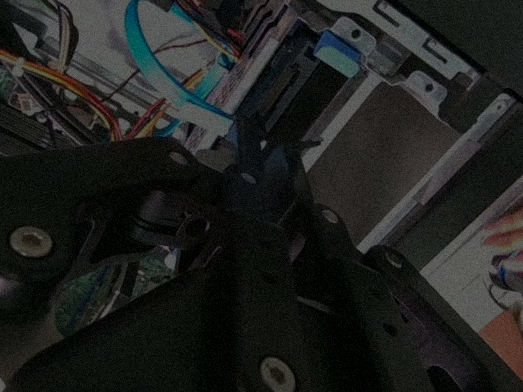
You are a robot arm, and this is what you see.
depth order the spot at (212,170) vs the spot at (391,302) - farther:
The spot at (212,170).
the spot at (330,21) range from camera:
6.3 inches.
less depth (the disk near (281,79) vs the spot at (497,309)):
The disk near (281,79).
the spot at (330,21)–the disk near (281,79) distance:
1.1 inches.
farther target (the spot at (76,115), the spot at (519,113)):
The spot at (76,115).
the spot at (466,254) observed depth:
16.7 inches.
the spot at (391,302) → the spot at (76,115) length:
9.0 inches.
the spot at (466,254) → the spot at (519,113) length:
11.3 inches.
